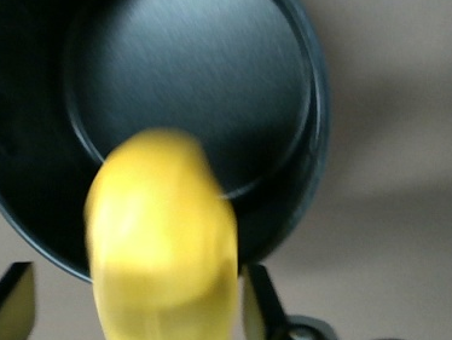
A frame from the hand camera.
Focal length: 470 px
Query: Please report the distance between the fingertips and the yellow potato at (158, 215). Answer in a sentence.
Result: Measured from the fingertips, the yellow potato at (158, 215) is 2.5 centimetres away.
